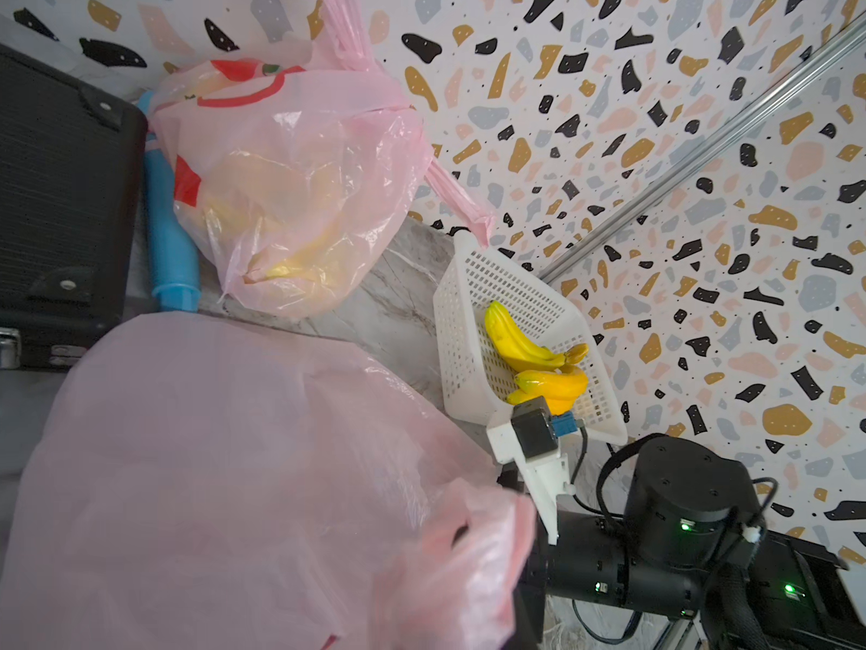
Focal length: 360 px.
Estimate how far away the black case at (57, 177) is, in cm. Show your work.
Actual size: about 20.4 cm
Endpoints: (57, 71), (57, 368)
Apparent size = 368 - 71 = 297 px
Distance = focal length * actual size / apparent size = 360 * 20.4 / 297 = 24.7 cm
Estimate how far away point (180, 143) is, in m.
0.266
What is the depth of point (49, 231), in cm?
21.6
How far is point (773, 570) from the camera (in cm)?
24.6
